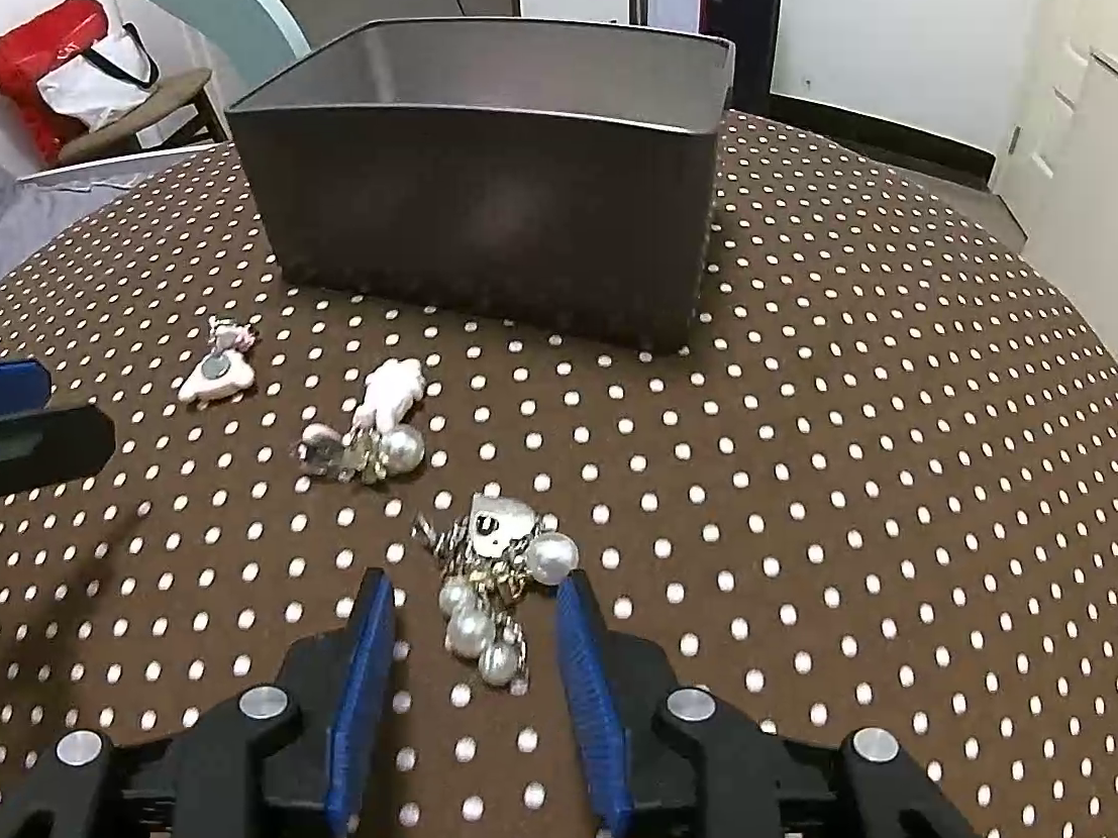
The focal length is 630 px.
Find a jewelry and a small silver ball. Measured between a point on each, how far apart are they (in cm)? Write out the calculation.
Jewelry: pixel (493, 551), depth ≈ 13.4 cm
Small silver ball: pixel (554, 556), depth ≈ 12.8 cm
Difference in the image plane ≈ 1.3 cm
Depth difference = 13.4 - 12.8 = 0.6 cm
Distance = sqrt(difference in the image plane^2 + depth difference^2) = sqrt(1.3^2 + 0.6^2) = 1.4 cm
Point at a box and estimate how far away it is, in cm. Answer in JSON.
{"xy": [515, 169], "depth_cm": 14.2}
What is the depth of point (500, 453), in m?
0.153
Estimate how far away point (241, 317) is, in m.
0.198
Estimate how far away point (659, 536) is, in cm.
13.4
